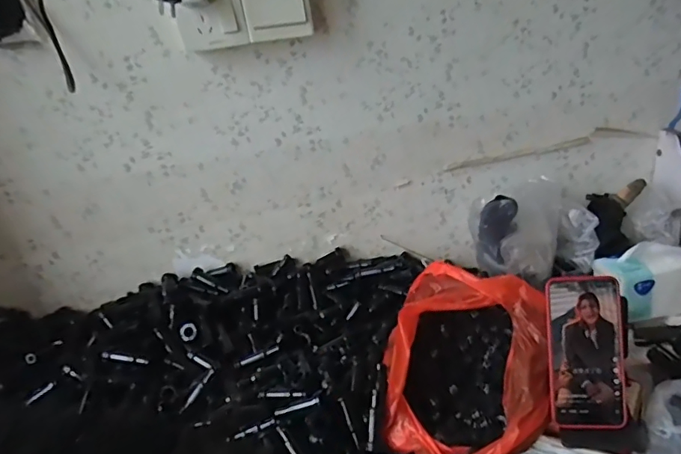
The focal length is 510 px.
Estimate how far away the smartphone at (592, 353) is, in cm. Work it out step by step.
Edge pixels: (581, 275), (589, 429)
Actual size across the line of sight ≈ 16.8 cm
Size in the image = √((589 − 581)² + (429 − 275)²) = 154 px
Depth = focal length × actual size ÷ size in the image = 510 × 16.8 ÷ 154 = 55.6 cm
